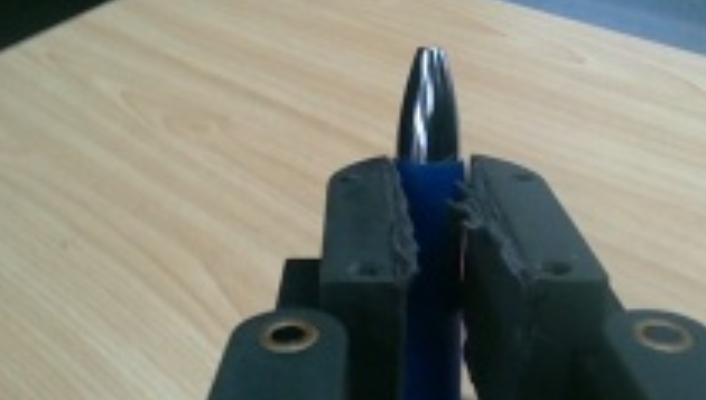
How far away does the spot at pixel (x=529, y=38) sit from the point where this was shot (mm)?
I'd estimate 418 mm.
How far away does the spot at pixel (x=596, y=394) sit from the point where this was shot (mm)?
I'd estimate 71 mm.
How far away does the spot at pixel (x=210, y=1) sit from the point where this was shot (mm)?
I'd estimate 484 mm.
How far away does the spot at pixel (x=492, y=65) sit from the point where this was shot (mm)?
I'd estimate 397 mm.
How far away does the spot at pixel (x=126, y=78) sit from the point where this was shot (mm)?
I'd estimate 413 mm.
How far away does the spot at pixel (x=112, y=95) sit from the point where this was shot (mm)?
I'd estimate 399 mm.
